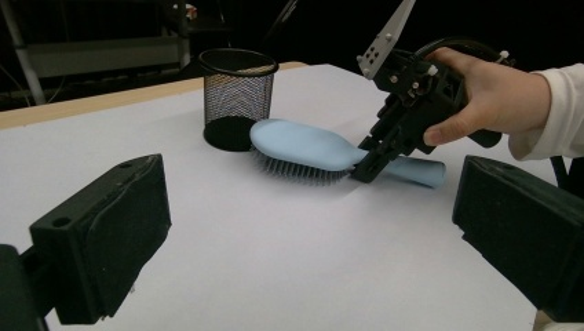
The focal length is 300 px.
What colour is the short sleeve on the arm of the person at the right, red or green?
Neither, the sleeve is white
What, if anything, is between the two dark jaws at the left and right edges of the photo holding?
Nothing, they're open and empty
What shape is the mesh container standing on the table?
It is a cylinder with an open, round top.
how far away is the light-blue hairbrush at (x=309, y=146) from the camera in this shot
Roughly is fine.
Roughly 0.32 meters.
